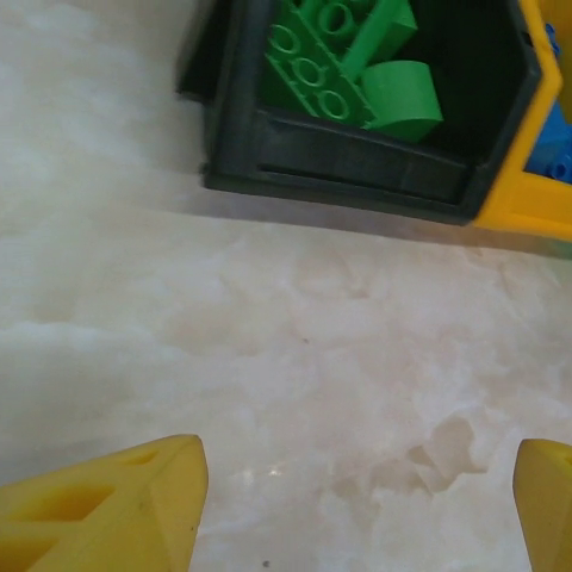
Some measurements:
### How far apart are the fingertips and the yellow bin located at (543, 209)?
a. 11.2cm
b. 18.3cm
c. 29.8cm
b.

